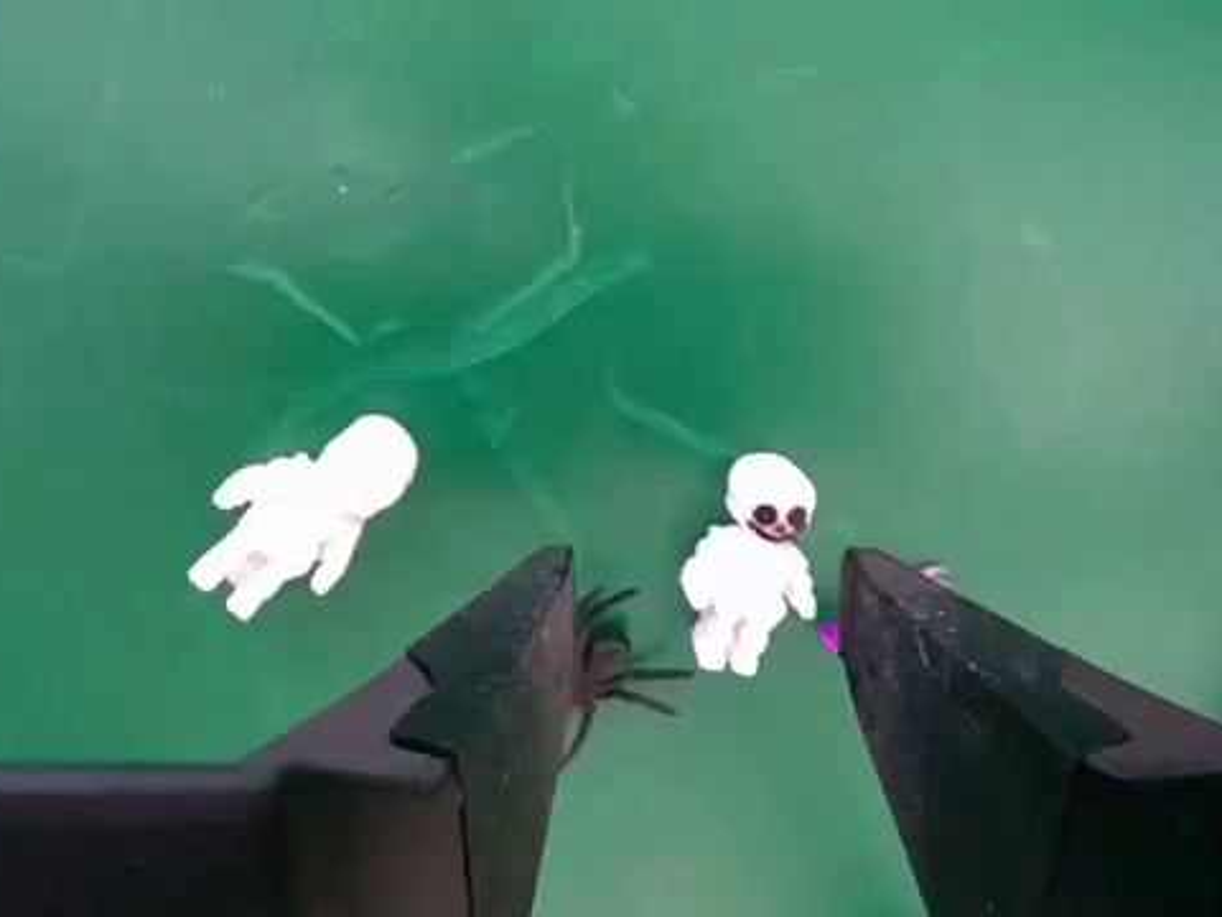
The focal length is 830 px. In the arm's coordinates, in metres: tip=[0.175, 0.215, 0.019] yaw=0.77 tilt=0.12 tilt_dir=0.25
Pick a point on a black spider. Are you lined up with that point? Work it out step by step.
Black spider: pixel (612, 668)
Where the gripper would land: (698, 500)
Error right in the image ≈ -0.014 m
Error up in the image ≈ -0.031 m
Image right, in the arm's axes = (cos(yaw), sin(yaw)) = (cos(0.77), sin(0.77)) = (0.718, 0.696)
Image up, in the arm's axes = (-sin(yaw), cos(yaw)) = (-0.696, 0.718)
Move = error right × image right + error up × image up = -0.014 × (0.718, 0.696) + (-0.031) × (-0.696, 0.718) = (0.012, -0.032) m
Target = tip + move = (0.175, 0.215) + (0.012, -0.032) = (0.187, 0.183) m
Length of the move = √(0.012² + (-0.032)²) = 0.034 m
Lined up (within 0.02 m)? 0.034 ≥ 0.02, so no
